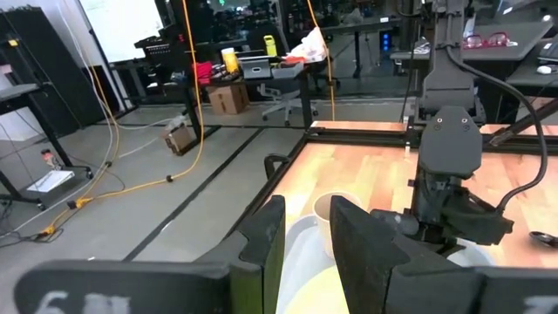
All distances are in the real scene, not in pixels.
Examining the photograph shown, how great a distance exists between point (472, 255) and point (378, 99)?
2.817m

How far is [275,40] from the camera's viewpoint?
2.245 meters

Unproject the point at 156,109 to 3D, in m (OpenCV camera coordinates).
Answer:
(-1.816, -0.721, 4.072)

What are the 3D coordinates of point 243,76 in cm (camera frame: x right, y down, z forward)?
(-27.5, -60.1, 204.3)

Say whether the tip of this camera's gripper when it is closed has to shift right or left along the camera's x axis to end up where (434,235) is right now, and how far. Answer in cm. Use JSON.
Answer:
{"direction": "right", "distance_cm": 18.5}

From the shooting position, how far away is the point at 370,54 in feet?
11.410

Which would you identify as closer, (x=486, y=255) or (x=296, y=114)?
(x=486, y=255)

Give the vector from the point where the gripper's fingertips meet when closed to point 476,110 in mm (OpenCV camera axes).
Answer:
(246, -83, 257)

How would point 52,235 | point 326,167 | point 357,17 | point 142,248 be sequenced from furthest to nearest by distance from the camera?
1. point 357,17
2. point 52,235
3. point 142,248
4. point 326,167

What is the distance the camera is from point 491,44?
3.207 feet

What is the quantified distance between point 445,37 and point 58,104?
4.151 meters

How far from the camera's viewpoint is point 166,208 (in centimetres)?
201.3

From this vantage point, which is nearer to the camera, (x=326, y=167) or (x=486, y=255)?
(x=486, y=255)

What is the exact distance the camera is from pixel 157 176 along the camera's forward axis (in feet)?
7.969

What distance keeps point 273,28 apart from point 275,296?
7.986 ft

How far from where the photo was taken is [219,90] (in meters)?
3.242

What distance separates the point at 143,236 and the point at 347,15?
123.32 inches

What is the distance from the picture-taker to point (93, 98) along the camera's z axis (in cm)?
363.8

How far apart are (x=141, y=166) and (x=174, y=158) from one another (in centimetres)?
32.7

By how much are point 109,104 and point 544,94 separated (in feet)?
14.287

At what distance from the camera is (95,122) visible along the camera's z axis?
3.797 m

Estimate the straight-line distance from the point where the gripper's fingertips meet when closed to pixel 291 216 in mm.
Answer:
528

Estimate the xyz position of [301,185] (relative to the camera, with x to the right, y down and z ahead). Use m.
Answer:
(0.050, 0.067, 0.719)

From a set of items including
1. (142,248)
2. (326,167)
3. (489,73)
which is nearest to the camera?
(326,167)

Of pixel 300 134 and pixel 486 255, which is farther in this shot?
pixel 300 134

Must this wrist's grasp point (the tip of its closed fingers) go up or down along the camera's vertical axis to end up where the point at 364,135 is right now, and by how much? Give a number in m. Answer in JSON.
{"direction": "up", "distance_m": 0.091}

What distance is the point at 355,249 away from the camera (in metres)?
0.075
